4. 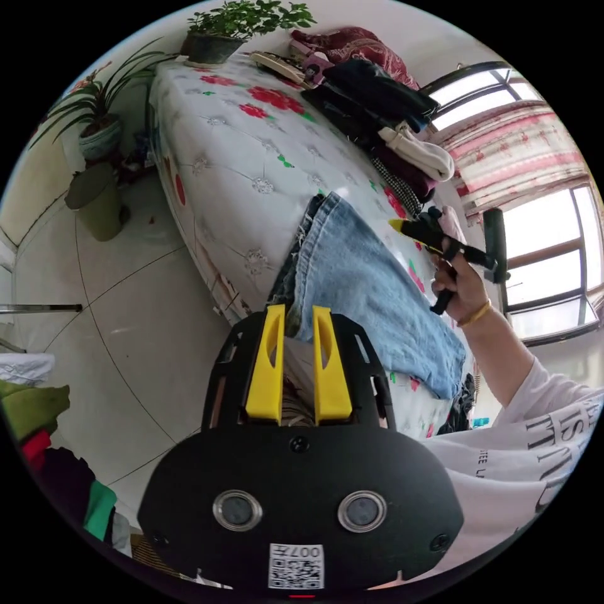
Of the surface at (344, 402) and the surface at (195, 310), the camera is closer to the surface at (344, 402).
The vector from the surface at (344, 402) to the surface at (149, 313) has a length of 958 mm.
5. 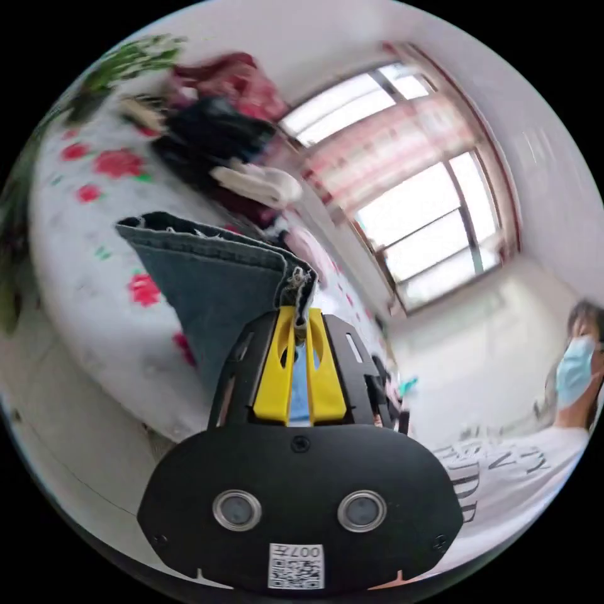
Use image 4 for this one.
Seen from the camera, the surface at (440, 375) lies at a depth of 428 mm.
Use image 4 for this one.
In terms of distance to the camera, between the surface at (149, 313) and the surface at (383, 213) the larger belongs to the surface at (149, 313).
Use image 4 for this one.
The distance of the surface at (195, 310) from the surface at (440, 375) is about 1043 mm.
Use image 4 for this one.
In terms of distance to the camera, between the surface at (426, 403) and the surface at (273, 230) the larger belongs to the surface at (426, 403).
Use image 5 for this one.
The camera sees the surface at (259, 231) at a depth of 593 mm.
